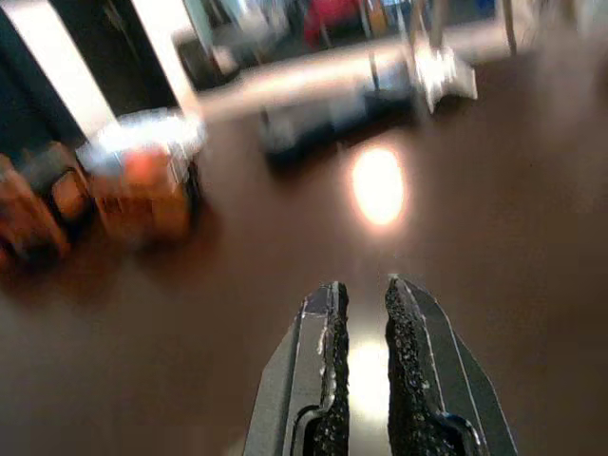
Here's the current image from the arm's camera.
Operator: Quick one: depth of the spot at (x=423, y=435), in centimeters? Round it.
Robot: 6 centimeters
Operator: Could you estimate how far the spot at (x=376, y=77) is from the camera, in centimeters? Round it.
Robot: 51 centimeters
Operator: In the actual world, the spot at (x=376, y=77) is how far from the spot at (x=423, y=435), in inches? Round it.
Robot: 20 inches
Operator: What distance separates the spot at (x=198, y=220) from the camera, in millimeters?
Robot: 359 millimeters
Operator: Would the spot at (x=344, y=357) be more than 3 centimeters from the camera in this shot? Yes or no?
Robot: Yes
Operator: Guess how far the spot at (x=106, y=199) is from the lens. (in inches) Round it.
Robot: 14 inches
